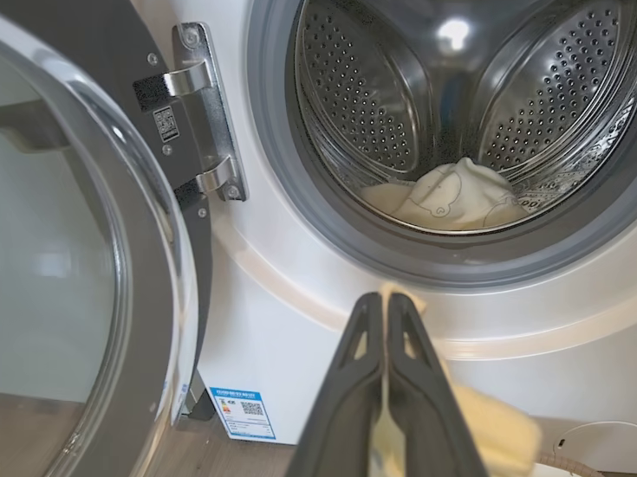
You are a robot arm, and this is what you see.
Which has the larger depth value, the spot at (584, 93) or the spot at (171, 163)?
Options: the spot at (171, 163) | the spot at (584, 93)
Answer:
the spot at (584, 93)
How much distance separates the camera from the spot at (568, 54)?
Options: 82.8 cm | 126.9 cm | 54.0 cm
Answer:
54.0 cm
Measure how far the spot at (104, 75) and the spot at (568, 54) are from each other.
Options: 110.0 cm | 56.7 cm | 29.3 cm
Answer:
56.7 cm
